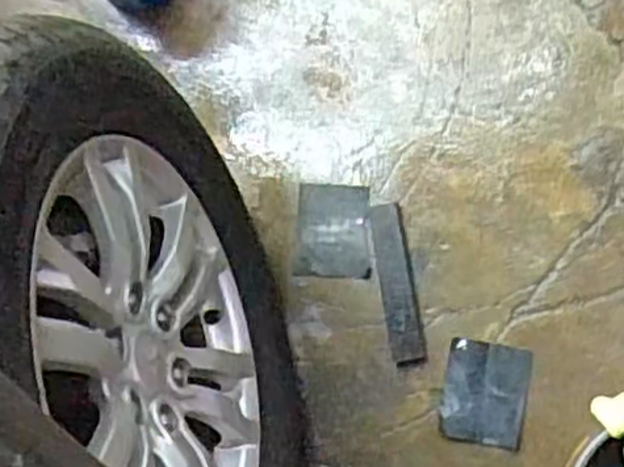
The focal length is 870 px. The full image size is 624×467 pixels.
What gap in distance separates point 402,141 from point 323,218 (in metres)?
0.168

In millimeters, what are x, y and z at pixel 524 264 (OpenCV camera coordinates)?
(308, 45, 1250)

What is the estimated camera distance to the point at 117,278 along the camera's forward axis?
92.9cm

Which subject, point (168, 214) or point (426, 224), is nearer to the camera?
point (168, 214)

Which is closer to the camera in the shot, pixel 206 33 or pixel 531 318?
pixel 531 318

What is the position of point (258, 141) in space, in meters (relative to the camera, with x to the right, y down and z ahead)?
(-0.086, -0.147, 1.386)

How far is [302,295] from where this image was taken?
131.1cm

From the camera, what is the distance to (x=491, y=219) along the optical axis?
1.265 metres

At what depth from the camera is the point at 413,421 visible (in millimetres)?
1242

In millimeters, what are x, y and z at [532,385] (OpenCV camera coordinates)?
(312, 214, 1218)

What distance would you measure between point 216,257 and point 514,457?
0.497 meters

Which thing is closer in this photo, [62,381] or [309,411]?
[62,381]

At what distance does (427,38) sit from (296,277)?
422 mm

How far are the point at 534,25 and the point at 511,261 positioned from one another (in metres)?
0.362

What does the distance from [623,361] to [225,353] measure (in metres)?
0.541

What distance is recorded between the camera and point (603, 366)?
1.185m

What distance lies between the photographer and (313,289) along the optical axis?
4.294 ft

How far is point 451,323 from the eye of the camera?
4.081 feet

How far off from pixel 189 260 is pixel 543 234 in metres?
0.515

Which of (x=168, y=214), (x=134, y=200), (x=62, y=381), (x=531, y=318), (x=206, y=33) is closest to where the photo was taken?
(x=62, y=381)

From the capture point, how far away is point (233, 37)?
1.444 metres

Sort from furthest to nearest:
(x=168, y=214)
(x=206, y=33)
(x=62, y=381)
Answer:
(x=206, y=33), (x=168, y=214), (x=62, y=381)

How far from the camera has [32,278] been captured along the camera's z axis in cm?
75.1
